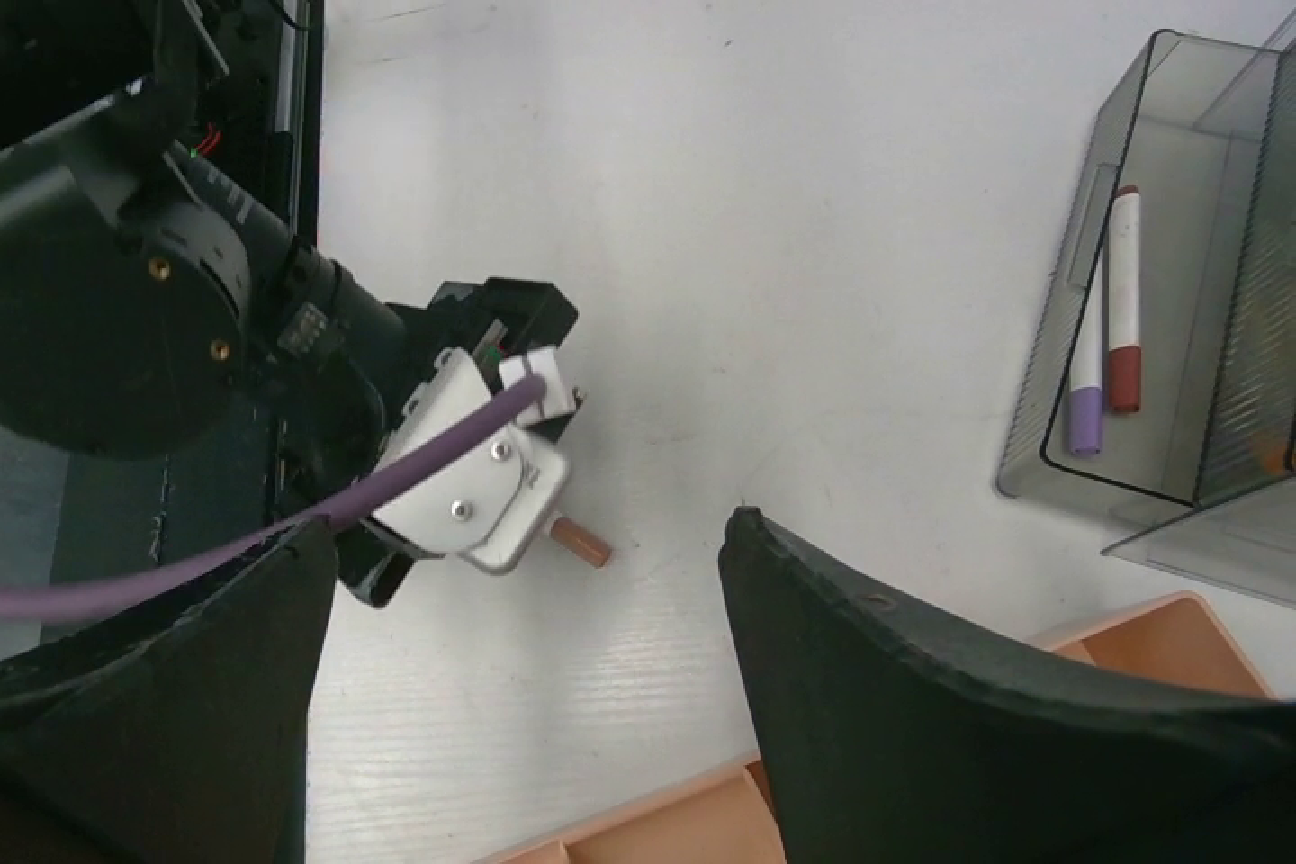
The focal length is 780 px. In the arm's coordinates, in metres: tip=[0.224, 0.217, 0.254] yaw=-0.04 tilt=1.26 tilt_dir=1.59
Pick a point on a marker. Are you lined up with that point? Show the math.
Marker: pixel (1124, 382)
Spot straight below the gripper: (615, 658)
Offset right in the image: about 0.244 m
Offset up in the image: about 0.119 m
Image right, in the arm's axes = (cos(yaw), sin(yaw)) = (cos(-0.04), sin(-0.04)) = (0.999, -0.040)
Image up, in the arm's axes = (-sin(yaw), cos(yaw)) = (0.040, 0.999)
Move = offset right * image right + offset up * image up = 0.244 * (0.999, -0.040) + 0.119 * (0.040, 0.999) = (0.249, 0.109) m
Goal = tip + move = (0.224, 0.217) + (0.249, 0.109) = (0.473, 0.326) m
Length of the move = sqrt(0.249^2 + 0.109^2) = 0.272 m
Lined up (within 0.02 m)? 0.272 >= 0.02, so no
